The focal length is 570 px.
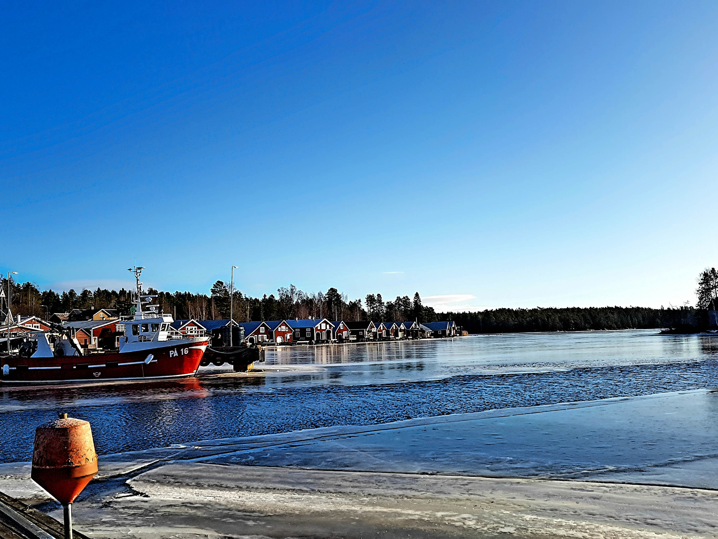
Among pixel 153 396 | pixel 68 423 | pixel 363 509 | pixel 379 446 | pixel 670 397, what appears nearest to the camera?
pixel 68 423

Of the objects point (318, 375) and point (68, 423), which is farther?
point (318, 375)

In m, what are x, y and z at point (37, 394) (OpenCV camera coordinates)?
(-16.62, 6.47, 29.31)

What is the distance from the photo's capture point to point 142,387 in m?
31.6

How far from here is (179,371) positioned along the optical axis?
120 feet

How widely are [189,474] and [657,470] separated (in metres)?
8.10

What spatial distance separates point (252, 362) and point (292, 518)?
35558 mm

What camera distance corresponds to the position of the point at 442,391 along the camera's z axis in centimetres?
2524

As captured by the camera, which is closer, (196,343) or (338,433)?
(338,433)

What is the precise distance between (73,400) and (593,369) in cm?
2970

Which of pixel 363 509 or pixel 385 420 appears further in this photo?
pixel 385 420

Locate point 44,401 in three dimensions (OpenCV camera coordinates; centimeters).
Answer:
(-1429, 599, 2570)

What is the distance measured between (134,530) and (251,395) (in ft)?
63.7

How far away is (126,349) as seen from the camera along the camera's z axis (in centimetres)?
3620

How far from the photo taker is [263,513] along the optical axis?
7340 millimetres

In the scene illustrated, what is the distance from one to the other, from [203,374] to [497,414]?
1050 inches

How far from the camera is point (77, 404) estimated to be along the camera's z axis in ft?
77.3

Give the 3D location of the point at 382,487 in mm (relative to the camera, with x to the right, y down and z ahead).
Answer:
(352, 3367, 8826)

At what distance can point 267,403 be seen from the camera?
2269cm

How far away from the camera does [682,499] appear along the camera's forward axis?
802cm

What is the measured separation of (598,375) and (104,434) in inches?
1011

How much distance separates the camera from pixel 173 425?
17.3m

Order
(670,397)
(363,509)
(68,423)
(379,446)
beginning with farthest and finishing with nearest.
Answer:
(670,397) > (379,446) > (363,509) > (68,423)
